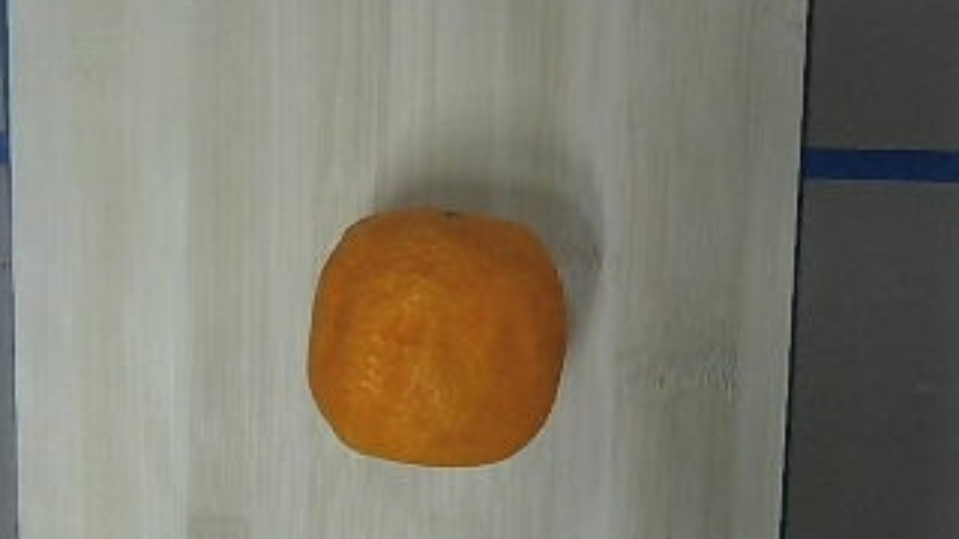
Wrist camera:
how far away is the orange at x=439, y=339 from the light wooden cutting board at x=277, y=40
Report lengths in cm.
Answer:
11.9 cm
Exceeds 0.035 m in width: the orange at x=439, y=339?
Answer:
yes
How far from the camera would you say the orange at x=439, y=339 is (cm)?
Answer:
37.3 cm
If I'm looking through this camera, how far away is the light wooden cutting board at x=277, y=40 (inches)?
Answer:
16.9 in
